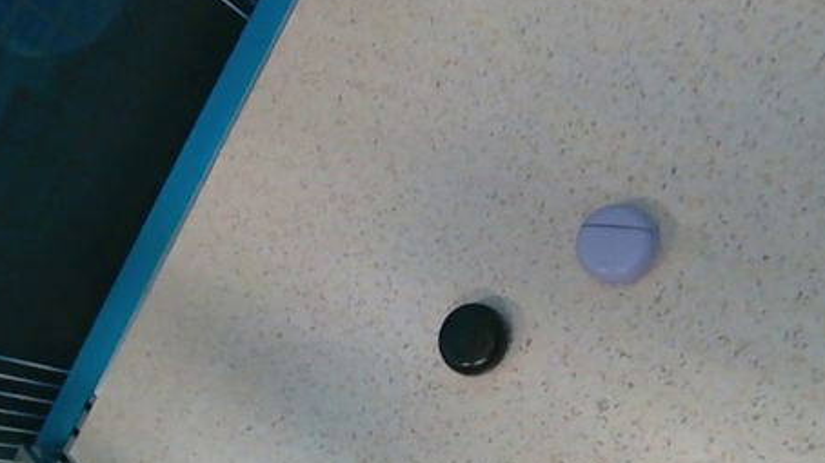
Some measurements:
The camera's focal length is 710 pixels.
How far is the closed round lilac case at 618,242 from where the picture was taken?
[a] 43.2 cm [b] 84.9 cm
a
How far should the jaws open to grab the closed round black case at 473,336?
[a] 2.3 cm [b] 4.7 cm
b
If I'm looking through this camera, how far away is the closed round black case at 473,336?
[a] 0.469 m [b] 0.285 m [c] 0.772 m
a
